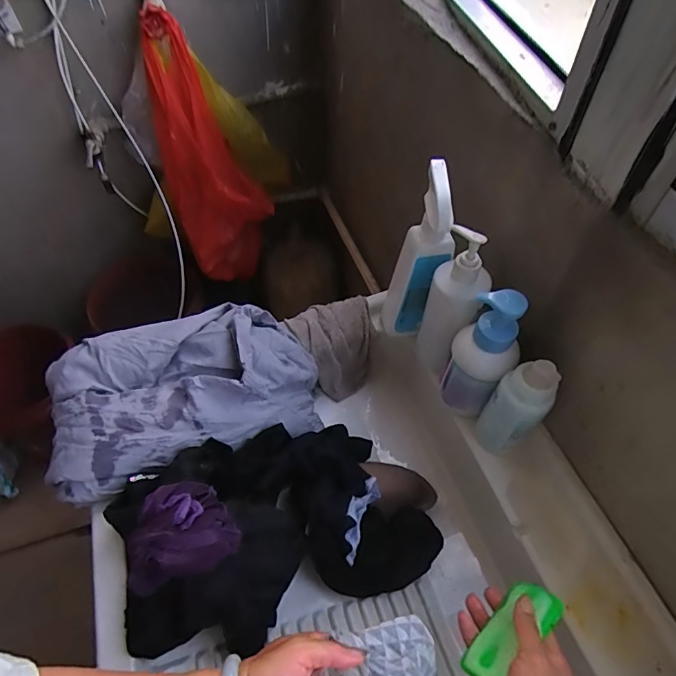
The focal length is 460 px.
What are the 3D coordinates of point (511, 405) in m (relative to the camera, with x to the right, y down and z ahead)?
(0.196, 0.077, 0.533)

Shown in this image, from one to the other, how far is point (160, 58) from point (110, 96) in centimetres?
19.6

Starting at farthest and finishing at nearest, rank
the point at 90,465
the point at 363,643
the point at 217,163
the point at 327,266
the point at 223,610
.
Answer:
the point at 327,266
the point at 217,163
the point at 90,465
the point at 223,610
the point at 363,643

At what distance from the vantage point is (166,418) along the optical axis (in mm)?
558

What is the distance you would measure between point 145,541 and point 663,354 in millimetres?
512

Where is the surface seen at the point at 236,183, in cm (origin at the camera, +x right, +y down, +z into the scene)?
(-27.2, -41.0, 122.6)

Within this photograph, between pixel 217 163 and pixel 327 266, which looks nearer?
pixel 217 163

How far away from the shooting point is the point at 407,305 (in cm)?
65.0

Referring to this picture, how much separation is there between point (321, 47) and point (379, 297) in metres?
0.696

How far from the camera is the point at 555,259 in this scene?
508 millimetres

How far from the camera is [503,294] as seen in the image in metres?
0.496

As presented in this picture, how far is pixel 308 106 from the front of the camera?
1216 millimetres

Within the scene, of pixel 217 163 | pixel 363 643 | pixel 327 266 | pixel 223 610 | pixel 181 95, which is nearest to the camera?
pixel 363 643

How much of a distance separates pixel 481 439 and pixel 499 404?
0.221ft

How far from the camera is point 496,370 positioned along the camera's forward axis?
1.777ft

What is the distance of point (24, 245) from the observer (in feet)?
4.418

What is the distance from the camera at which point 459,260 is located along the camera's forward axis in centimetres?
54.7

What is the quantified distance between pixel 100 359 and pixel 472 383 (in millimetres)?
473

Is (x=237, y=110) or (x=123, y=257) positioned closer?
(x=237, y=110)

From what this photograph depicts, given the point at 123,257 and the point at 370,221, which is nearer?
the point at 370,221

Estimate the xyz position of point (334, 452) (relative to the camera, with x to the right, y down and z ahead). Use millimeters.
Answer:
(-5, 145, 573)

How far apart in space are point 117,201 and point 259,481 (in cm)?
107.7

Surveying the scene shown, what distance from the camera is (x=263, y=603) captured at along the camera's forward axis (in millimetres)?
479
